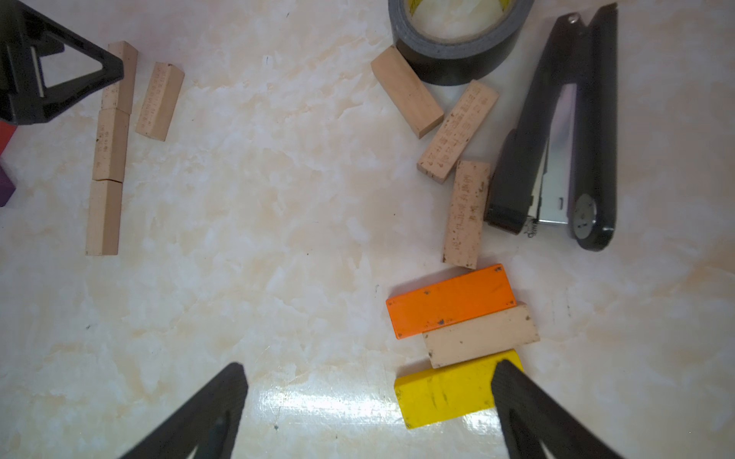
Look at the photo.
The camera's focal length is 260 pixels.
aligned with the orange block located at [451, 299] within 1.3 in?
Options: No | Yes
No
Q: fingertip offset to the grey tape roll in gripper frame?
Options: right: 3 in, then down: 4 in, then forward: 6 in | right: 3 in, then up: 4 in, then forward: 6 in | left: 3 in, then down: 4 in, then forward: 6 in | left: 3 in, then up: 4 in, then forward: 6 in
right: 3 in, then up: 4 in, then forward: 6 in
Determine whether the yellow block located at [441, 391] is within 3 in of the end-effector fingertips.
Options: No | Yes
No
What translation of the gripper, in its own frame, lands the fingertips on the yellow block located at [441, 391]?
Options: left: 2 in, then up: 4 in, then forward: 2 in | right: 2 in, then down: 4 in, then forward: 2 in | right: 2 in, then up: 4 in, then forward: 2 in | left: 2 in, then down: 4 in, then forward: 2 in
right: 2 in, then down: 4 in, then forward: 2 in
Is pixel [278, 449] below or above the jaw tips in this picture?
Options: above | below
below
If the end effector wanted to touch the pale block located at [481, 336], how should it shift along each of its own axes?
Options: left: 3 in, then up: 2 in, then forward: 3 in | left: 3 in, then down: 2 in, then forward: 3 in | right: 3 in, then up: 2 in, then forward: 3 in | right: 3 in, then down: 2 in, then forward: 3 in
right: 3 in, then down: 2 in, then forward: 3 in
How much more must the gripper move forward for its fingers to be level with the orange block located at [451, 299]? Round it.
3 in
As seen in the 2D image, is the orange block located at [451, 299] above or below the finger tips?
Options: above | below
above
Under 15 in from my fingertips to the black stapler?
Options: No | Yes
Yes
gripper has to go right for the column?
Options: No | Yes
No
